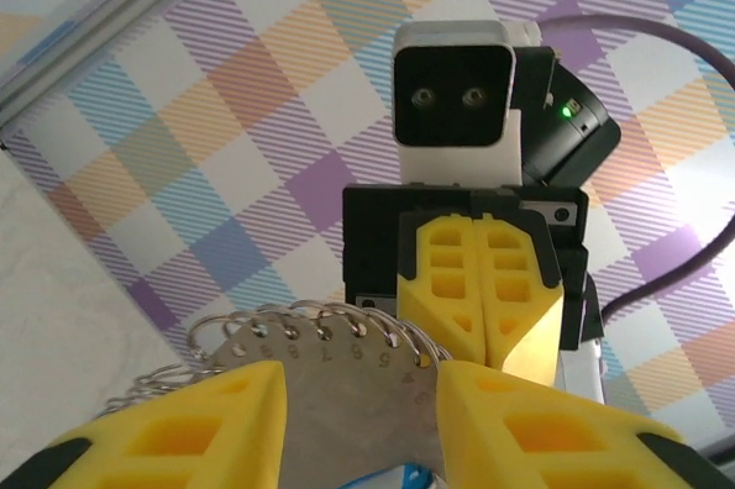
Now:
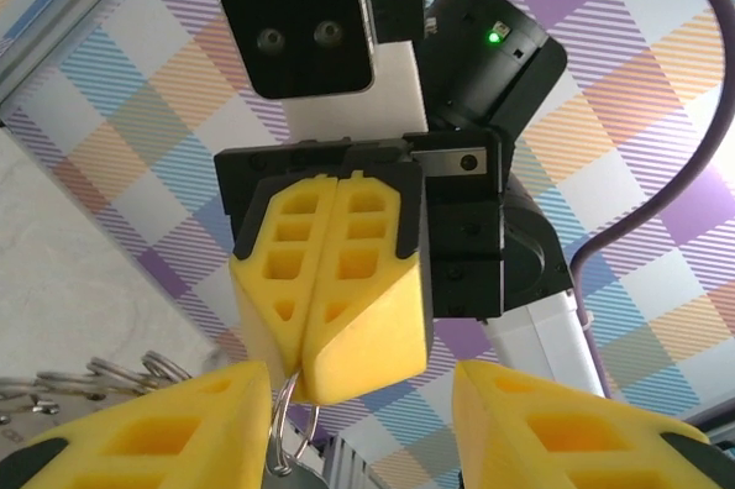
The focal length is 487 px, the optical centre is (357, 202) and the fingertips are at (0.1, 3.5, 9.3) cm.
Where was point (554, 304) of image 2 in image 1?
[585, 350]
